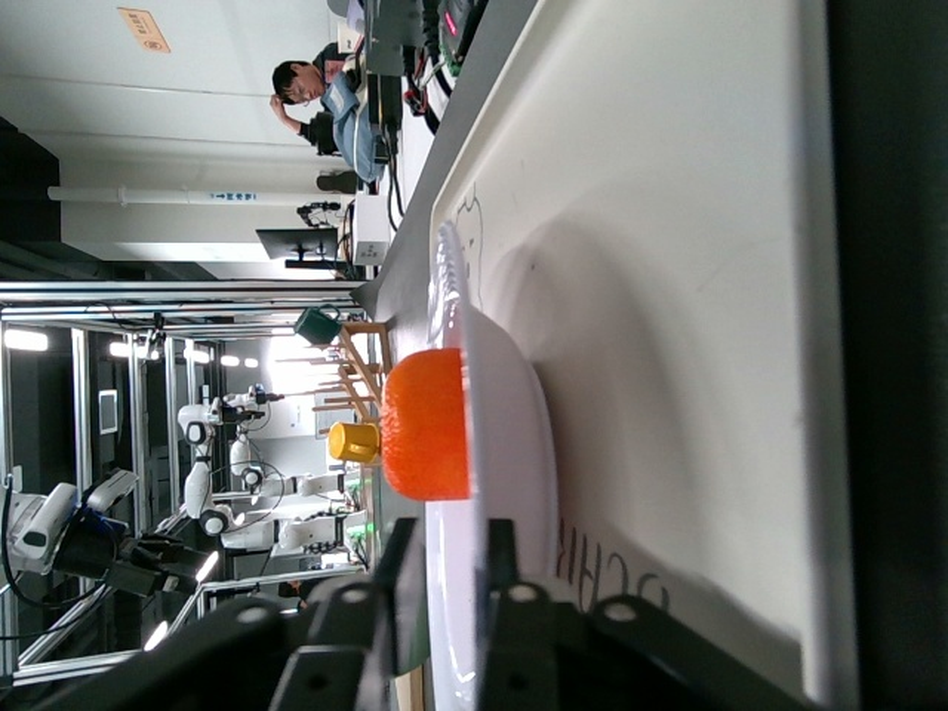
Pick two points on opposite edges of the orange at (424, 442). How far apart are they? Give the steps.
Physical span ≈ 6.0 cm
Edge pixels: (420, 351), (427, 499)
Apparent span = sqrt((427 - 420)^2 + (499 - 351)^2) = 148 px
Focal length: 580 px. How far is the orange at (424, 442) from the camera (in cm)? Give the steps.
Depth = focal length * physical span / apparent span = 580 * 6.0 / 148 = 23.5 cm
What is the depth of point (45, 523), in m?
0.693
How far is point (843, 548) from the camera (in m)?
0.088
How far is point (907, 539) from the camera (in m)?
0.082
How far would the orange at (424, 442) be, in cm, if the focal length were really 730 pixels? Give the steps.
Depth = focal length * physical span / apparent span = 730 * 6.0 / 148 = 29.6 cm
